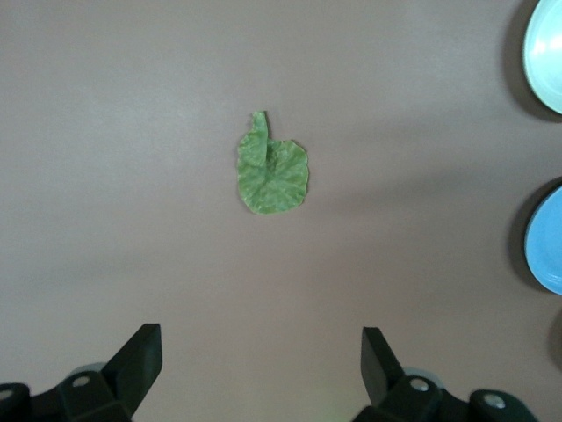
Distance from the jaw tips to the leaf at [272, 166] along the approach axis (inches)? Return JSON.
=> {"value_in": 13.8}
